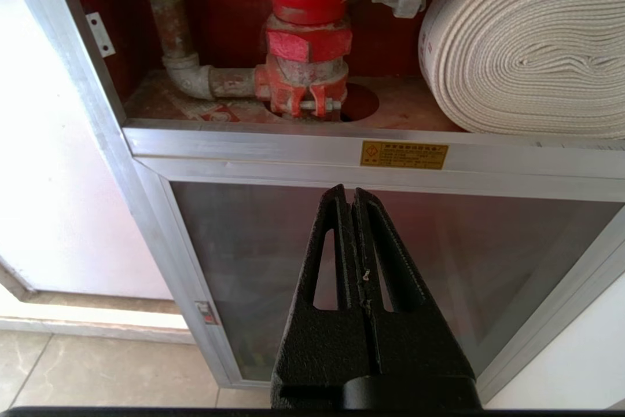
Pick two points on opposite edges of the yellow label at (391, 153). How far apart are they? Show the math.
Actual size ≈ 9.2 cm
Endpoints: (360, 152), (445, 157)
Apparent size = √((445 - 360)² + (157 - 152)²) = 85 px
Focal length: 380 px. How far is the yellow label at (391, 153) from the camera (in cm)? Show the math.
Depth = focal length × actual size / apparent size = 380 × 9.2 / 85 = 41.1 cm
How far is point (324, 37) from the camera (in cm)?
38.0
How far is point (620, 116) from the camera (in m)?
0.402
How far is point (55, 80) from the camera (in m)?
0.616
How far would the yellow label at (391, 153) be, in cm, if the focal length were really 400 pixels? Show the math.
Depth = focal length × actual size / apparent size = 400 × 9.2 / 85 = 43.3 cm
